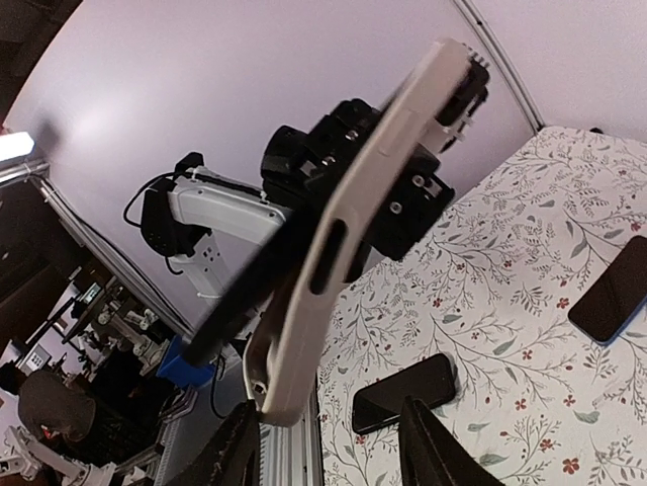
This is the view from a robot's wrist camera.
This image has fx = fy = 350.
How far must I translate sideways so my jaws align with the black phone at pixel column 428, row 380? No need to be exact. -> right by 13 cm
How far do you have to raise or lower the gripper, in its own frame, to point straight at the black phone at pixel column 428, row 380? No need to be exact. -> down by 24 cm
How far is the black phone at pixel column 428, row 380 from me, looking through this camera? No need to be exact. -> 40 cm
